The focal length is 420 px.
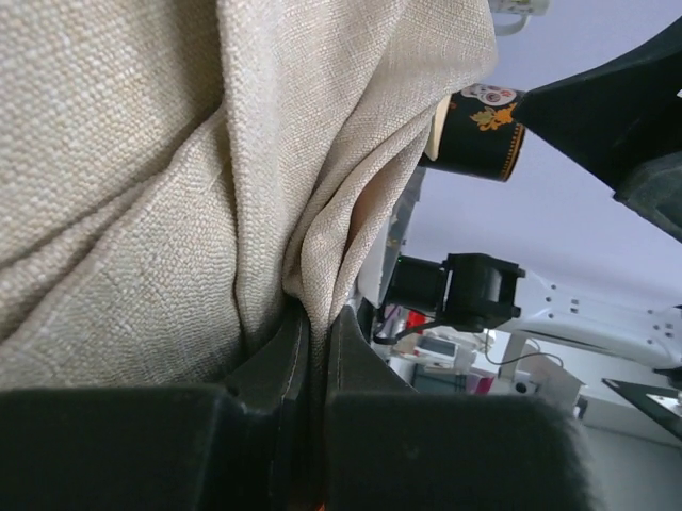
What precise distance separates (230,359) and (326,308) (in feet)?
0.098

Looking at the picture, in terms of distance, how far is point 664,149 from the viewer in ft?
0.673

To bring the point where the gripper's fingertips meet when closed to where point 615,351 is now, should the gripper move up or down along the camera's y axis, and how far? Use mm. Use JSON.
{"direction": "down", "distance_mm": 82}

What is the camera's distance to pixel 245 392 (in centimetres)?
7.4

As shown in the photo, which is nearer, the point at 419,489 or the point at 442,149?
the point at 419,489

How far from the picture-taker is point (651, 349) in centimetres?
43.9

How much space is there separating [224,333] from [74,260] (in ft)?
0.149

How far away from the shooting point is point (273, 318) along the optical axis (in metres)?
0.120

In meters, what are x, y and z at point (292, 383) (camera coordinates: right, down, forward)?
(-0.010, 0.023, 0.079)

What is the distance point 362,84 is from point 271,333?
0.261 ft

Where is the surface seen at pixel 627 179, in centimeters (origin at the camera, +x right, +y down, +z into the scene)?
(14.7, -4.2, 21.4)

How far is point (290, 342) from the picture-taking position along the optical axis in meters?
0.104

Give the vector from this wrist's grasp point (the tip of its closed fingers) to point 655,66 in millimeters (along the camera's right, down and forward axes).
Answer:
(143, -104, 32)

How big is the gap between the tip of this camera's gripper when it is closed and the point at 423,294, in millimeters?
353

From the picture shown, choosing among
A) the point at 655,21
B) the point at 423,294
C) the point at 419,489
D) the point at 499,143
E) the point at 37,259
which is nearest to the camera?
the point at 419,489

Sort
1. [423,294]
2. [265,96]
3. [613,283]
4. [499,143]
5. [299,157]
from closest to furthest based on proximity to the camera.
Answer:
[265,96] < [299,157] < [499,143] < [423,294] < [613,283]

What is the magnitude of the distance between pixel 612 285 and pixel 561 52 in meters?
0.443

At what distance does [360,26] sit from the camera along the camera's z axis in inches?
4.69

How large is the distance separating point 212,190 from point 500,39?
0.665 m

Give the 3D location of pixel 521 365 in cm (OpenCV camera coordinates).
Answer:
(44.0, 26.0, 102.8)

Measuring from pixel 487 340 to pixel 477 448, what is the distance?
105.7 cm

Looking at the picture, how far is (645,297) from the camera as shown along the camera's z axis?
30.98 inches

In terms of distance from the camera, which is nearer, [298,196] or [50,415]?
[50,415]

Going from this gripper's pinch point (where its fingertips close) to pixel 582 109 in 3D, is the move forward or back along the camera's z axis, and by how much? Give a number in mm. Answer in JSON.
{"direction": "forward", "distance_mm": 40}

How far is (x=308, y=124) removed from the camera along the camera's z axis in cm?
11.6

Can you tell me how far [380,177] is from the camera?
0.443 feet

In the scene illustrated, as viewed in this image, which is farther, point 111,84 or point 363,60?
point 363,60
